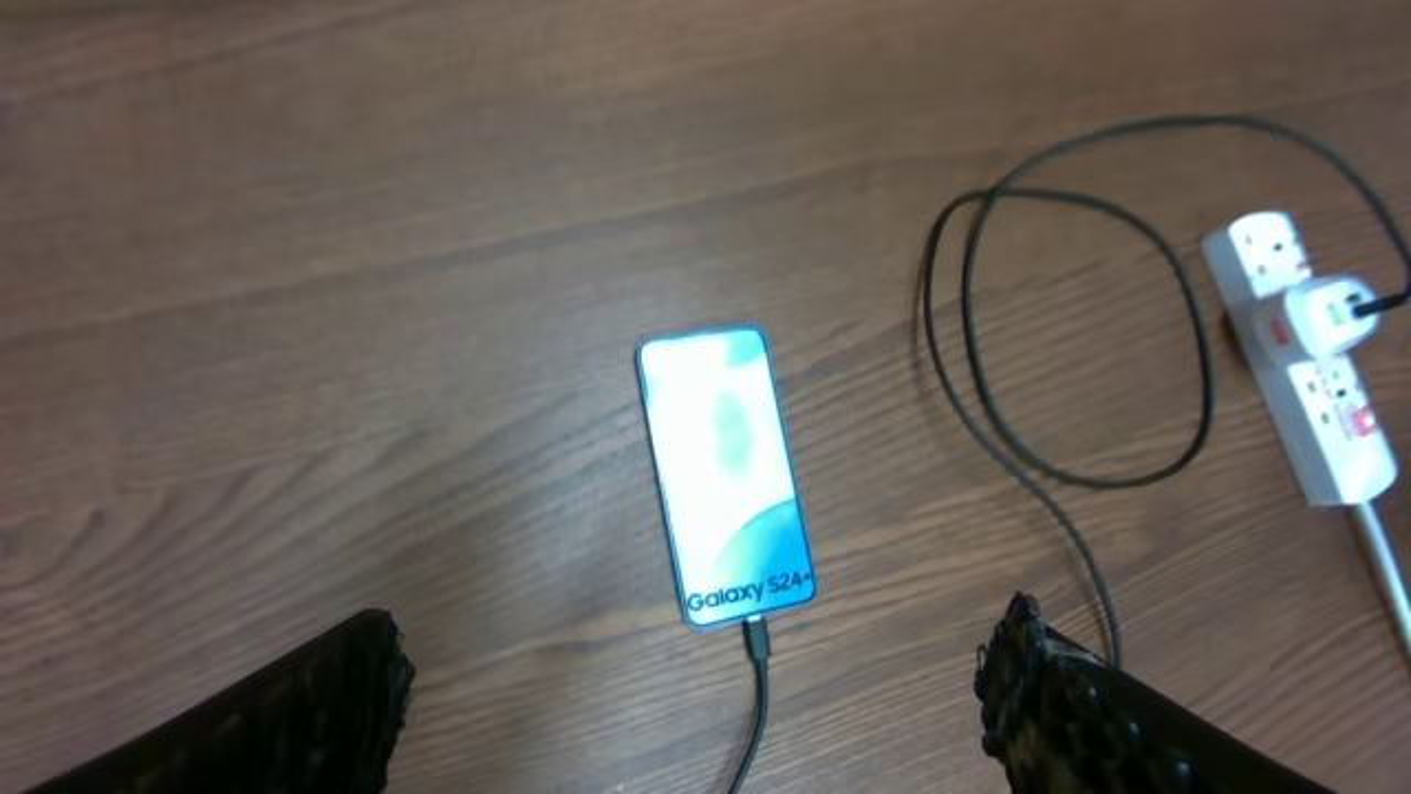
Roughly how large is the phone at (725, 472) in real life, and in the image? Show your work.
Physical span ≈ 15.7 cm
Opposite edges: (698, 332), (752, 613)
Apparent span = √((752 - 698)² + (613 - 332)²) = 286 px
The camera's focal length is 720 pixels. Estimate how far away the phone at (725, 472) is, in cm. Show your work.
Depth = focal length · physical span / apparent span = 720 · 15.7 / 286 = 39.5 cm
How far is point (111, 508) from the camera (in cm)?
33.2
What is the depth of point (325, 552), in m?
0.35
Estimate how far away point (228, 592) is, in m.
0.34
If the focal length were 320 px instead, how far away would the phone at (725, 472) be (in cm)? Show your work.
Depth = focal length · physical span / apparent span = 320 · 15.7 / 286 = 17.6 cm
